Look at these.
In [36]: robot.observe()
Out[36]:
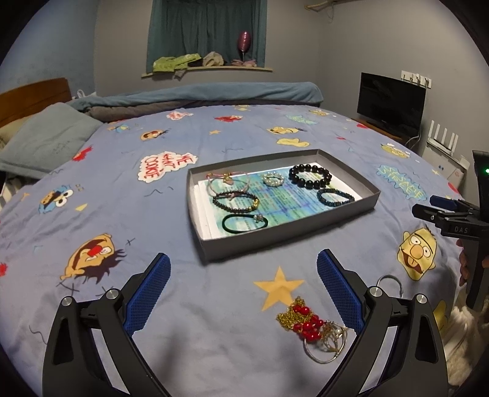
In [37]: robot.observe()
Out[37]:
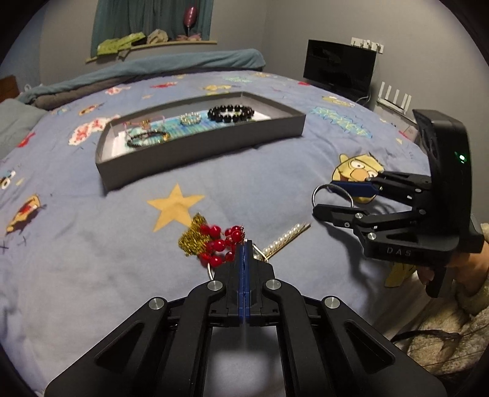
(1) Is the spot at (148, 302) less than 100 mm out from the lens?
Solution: Yep
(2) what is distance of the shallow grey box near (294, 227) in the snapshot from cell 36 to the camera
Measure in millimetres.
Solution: 220 mm
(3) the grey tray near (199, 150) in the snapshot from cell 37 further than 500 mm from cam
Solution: Nope
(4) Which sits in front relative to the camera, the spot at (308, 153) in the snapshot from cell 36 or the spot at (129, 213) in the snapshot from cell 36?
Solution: The spot at (129, 213) in the snapshot from cell 36
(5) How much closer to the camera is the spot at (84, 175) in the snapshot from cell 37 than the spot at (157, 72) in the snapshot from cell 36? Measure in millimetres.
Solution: 1460 mm
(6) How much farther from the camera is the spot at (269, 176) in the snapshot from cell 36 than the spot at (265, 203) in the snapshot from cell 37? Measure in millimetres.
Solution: 190 mm
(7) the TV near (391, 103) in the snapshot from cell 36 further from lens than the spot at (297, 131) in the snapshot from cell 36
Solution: Yep
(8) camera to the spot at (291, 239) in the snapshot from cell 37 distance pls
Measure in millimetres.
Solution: 159 mm
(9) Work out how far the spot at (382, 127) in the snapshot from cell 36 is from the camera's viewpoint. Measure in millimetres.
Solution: 1230 mm
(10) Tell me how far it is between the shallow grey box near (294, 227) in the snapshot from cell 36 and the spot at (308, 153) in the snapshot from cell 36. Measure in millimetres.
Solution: 245 mm
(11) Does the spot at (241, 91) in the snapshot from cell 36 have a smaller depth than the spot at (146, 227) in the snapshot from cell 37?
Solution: Nope
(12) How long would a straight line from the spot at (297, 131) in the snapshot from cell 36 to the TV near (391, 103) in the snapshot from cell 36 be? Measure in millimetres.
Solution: 1253 mm
